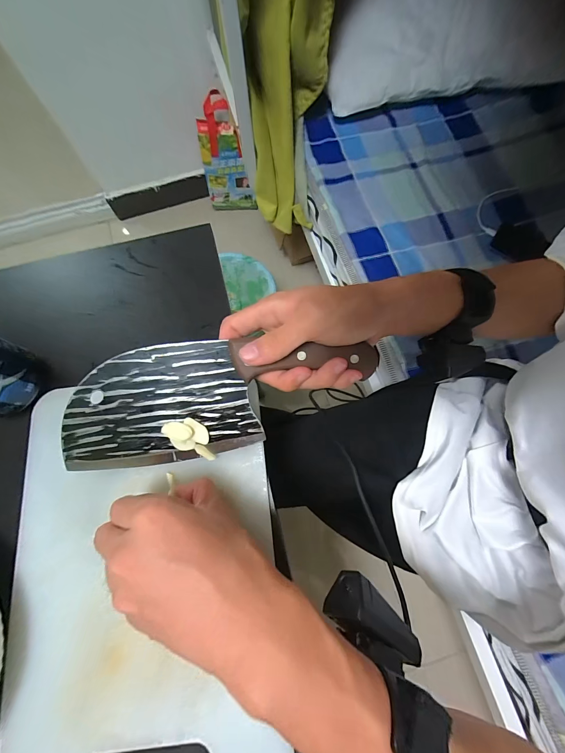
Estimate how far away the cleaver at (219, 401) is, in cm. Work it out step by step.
Edges: (63, 413), (373, 373)
Physical size ≈ 24.4 cm
Size in pixels = √((373 - 63)² + (413 - 373)²) = 313 px
Focal length ≈ 310 px
Depth = focal length × physical size / size in pixels = 310 × 24.4 / 313 = 24.2 cm
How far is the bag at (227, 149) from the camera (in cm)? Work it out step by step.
Edges: (210, 90), (242, 210)
Physical size ≈ 44.3 cm
Size in pixels = √((242 - 210)² + (210 - 90)²) = 124 px
Depth = focal length × physical size / size in pixels = 310 × 44.3 / 124 = 110.8 cm
